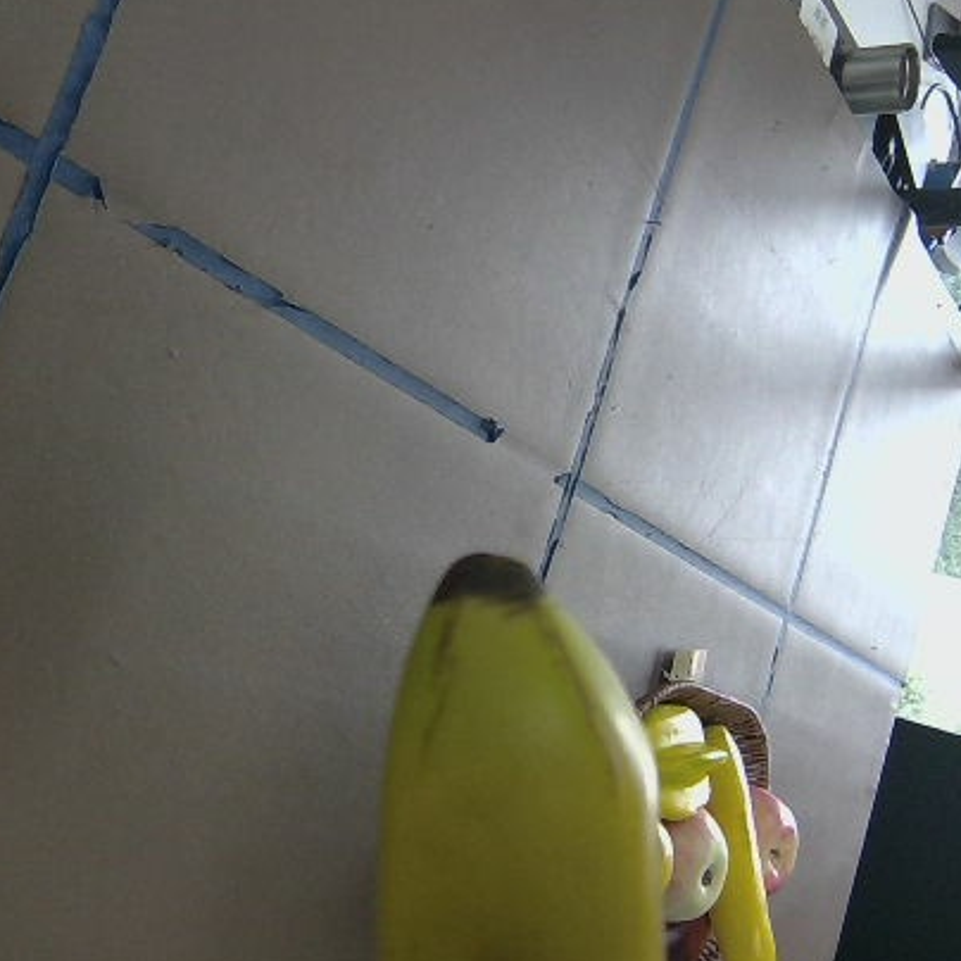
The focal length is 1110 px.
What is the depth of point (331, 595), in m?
0.53
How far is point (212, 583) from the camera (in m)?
0.48
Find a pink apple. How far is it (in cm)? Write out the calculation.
Pixel: (698, 881)
Opposite edges: (695, 814), (695, 916)
Apparent size = 916 - 814 = 102 px
Physical size ≈ 6.5 cm
Distance from the camera = focal length * physical size / apparent size = 1110 * 6.5 / 102 = 70.7 cm
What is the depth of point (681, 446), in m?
0.78
